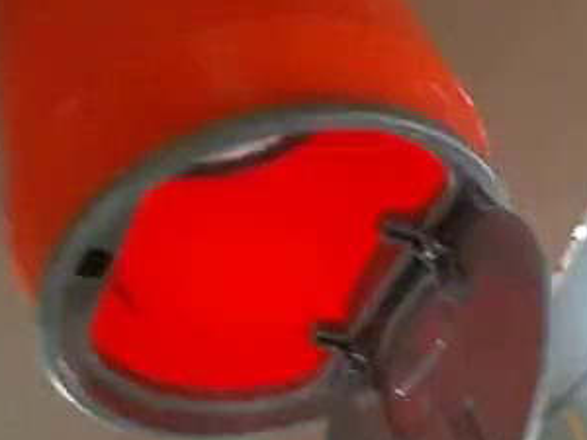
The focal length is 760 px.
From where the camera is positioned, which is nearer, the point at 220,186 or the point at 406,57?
the point at 406,57

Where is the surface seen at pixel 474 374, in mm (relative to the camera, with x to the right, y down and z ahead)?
(57, 49, 232)

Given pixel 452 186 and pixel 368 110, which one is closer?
pixel 368 110

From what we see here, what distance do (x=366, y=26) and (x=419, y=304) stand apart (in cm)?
10.2

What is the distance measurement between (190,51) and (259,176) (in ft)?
0.694

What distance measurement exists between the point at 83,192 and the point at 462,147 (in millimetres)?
114

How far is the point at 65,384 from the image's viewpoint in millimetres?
260

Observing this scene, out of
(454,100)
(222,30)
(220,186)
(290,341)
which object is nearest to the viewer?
(222,30)

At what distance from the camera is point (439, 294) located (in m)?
0.270

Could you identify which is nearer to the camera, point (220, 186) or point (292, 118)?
point (292, 118)

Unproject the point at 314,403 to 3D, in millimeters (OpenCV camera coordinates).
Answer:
(9, 79, 323)

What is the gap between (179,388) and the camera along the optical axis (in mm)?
308

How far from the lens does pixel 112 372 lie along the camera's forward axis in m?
0.281

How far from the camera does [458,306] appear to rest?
255mm

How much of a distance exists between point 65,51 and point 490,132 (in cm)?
33.0

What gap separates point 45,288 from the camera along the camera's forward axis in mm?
237

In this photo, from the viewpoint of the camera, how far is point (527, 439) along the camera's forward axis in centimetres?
19.1

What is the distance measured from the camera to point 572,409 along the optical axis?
253.0 centimetres

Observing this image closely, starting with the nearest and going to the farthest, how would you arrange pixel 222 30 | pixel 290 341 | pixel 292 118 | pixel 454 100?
1. pixel 292 118
2. pixel 222 30
3. pixel 454 100
4. pixel 290 341

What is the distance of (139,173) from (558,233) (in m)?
0.469

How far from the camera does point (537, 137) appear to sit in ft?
1.730

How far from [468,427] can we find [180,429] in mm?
124

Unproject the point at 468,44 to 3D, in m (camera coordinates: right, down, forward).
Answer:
(0.107, -0.108, 0.461)
